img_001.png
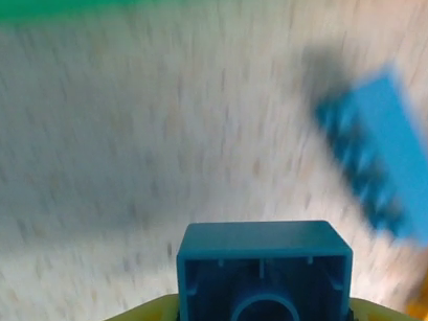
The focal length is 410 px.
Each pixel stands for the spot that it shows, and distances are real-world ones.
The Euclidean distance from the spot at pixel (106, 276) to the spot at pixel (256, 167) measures 7.2 centimetres.
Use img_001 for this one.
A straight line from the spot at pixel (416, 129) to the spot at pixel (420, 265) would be 6.9 centimetres long.
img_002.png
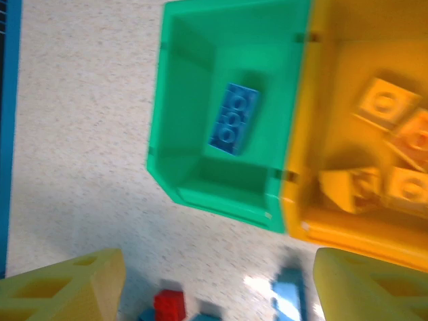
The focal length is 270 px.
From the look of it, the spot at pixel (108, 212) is 37.5 centimetres from the camera.
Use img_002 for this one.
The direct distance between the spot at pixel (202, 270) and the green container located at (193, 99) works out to 19.0 centimetres.
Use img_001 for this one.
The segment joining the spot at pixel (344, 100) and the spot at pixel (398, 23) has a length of 6.0 centimetres.
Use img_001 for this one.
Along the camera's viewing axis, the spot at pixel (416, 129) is 13.7 centimetres out.
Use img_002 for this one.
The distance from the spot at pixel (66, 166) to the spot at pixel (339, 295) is 44.0 centimetres.
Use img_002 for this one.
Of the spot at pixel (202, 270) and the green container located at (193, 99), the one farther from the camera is the spot at pixel (202, 270).
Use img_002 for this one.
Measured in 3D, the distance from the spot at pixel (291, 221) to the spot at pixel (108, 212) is 27.6 centimetres.
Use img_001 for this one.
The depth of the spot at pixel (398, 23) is 16.9 centimetres.
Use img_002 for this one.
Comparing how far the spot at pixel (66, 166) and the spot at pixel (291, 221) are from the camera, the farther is the spot at pixel (66, 166).
